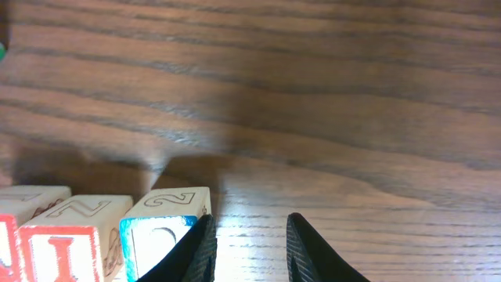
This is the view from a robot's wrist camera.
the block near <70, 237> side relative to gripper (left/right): left
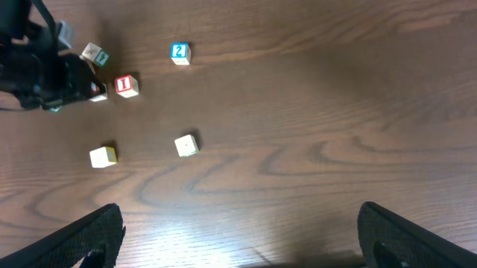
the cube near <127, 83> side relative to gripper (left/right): left
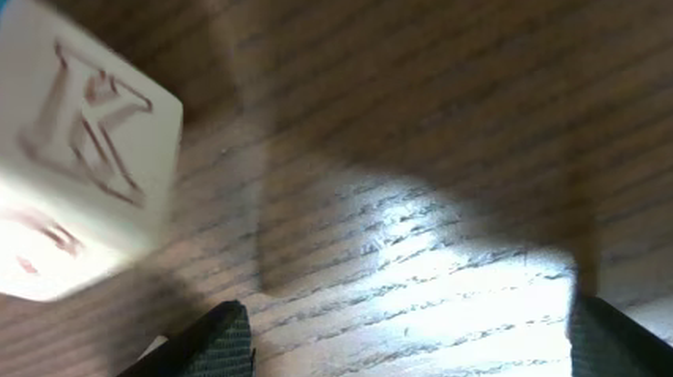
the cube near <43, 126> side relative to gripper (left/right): left
